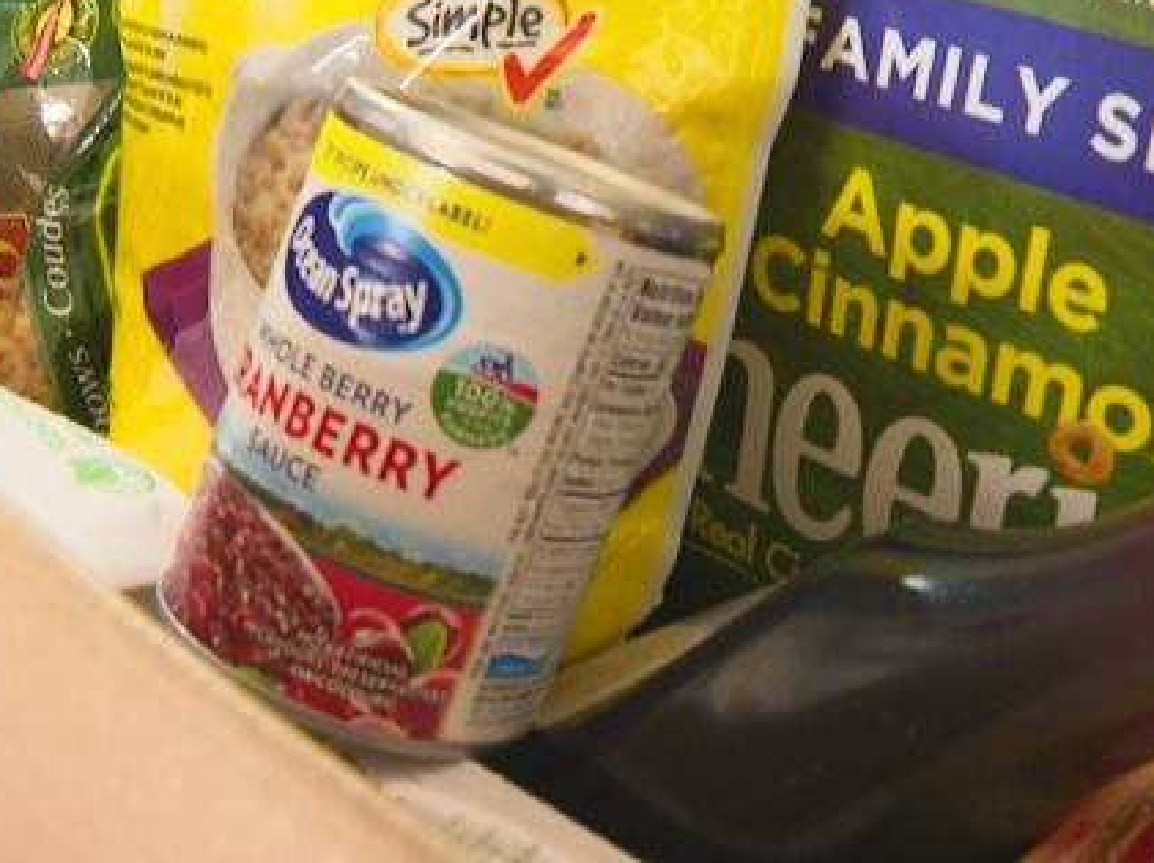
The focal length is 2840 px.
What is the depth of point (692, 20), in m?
0.604
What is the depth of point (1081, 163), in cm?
57.4
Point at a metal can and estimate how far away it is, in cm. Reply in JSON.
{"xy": [434, 420], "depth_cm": 50.2}
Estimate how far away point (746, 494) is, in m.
0.649
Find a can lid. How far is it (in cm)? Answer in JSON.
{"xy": [533, 168], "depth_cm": 49.7}
